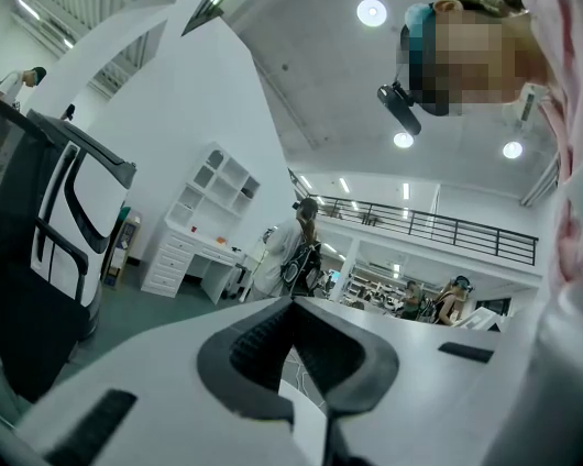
Depth of the surface at x=359, y=99 from the viewer? Give it in m. Number only. 3.78
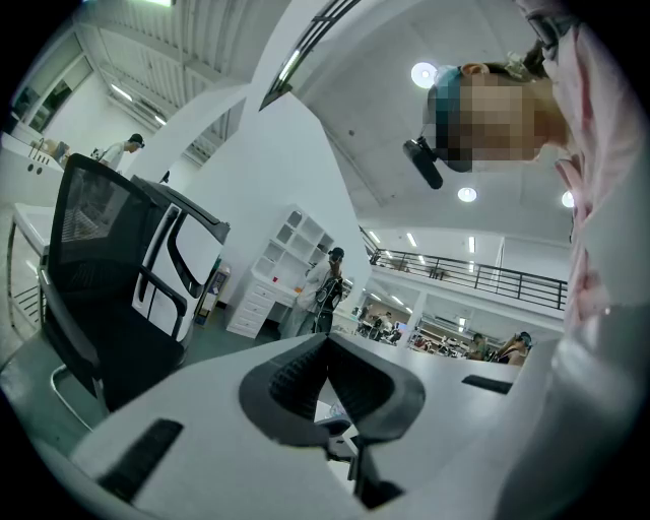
Depth of the surface at x=328, y=243 from the viewer? Give it in m. Number only. 2.66
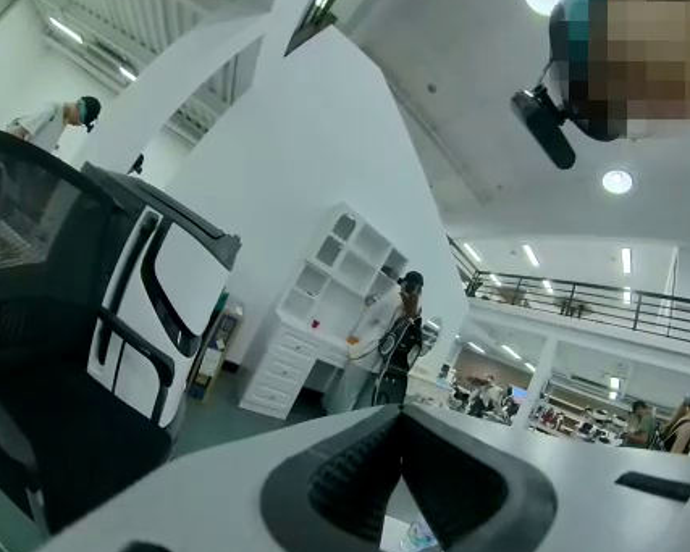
Depth of the surface at x=227, y=181 from the viewer? Give it in m. Number only. 2.00
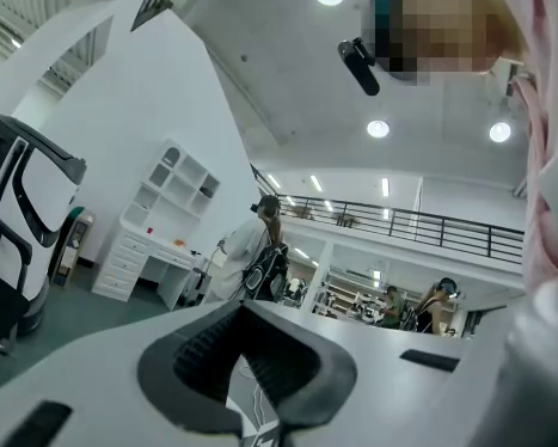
Depth of the surface at x=374, y=264 from the viewer? Give it in m. Number only. 5.29
